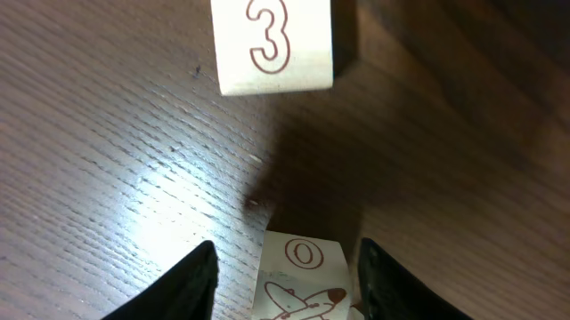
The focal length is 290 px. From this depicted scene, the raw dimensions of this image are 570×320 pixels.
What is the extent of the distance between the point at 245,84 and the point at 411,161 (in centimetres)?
7.2

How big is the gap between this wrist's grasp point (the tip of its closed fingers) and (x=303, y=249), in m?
0.017

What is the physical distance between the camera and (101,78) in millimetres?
106

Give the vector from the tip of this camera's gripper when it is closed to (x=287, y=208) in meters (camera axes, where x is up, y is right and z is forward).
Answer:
(0.015, 0.002, 0.021)

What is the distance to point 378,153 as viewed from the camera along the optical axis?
0.363 feet

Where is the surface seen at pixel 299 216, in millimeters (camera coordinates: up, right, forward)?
(-23, 7, 116)

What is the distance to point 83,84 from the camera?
10.6 cm

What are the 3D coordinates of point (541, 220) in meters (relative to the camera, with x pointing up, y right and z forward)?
(-0.025, 0.105, 0.116)

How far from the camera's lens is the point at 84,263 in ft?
0.398

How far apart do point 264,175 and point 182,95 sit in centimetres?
4.3

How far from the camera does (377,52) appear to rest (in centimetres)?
10.3

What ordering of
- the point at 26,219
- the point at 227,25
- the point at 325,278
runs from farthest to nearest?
1. the point at 26,219
2. the point at 325,278
3. the point at 227,25

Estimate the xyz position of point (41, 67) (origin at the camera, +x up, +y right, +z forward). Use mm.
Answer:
(34, -89, 105)

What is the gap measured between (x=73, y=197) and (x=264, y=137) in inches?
3.20

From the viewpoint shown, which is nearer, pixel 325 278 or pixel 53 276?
pixel 325 278

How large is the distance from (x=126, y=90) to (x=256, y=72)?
0.196 ft

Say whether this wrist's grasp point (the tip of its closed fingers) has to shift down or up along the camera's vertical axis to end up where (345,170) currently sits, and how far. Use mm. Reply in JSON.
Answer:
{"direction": "up", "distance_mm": 30}

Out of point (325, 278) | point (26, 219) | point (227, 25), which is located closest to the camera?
point (227, 25)

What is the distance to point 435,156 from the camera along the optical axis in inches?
4.37

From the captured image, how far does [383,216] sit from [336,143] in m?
0.036

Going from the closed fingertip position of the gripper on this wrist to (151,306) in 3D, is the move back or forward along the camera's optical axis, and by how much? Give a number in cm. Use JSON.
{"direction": "back", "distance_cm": 3.8}

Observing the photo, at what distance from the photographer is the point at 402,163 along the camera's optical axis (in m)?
0.111

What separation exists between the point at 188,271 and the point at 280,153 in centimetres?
5.5

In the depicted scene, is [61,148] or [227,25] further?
[61,148]

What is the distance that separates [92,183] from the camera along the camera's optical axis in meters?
0.114

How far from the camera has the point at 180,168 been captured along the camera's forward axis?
4.42 inches

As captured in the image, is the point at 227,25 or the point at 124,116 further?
the point at 124,116
